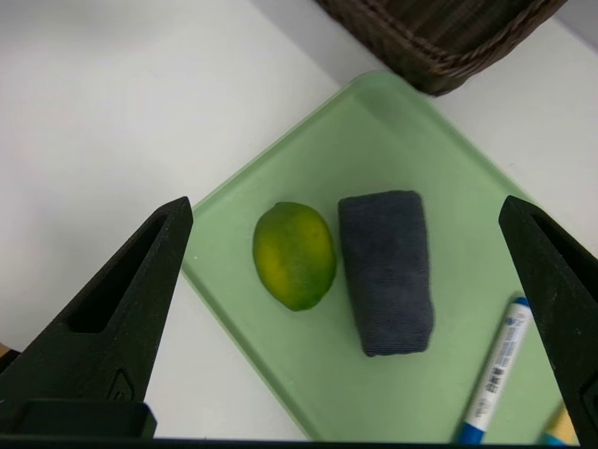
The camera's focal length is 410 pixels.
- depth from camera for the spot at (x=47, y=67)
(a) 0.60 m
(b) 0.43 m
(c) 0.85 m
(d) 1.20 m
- b
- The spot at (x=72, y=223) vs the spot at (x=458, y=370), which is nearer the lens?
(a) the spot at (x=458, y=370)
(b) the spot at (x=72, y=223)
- a
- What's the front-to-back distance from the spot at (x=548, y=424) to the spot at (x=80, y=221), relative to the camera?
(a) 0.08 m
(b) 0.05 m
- a
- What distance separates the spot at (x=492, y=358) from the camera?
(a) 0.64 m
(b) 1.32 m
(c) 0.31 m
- c
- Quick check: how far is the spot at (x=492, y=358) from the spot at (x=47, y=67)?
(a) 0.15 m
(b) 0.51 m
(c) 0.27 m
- b
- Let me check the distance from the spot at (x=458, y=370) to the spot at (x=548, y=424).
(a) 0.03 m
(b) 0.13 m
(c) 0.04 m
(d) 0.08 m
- d
